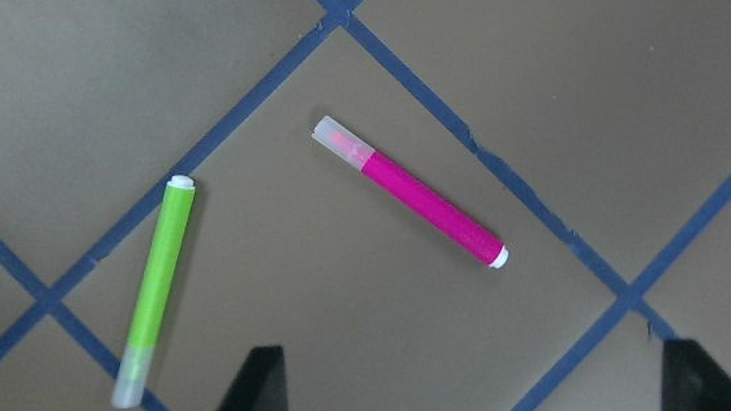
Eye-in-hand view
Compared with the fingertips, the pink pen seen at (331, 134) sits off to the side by 2.6 inches to the left.
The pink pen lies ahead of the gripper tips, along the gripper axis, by 8.1 inches.
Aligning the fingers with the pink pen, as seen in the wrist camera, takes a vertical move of 1.4 inches up.
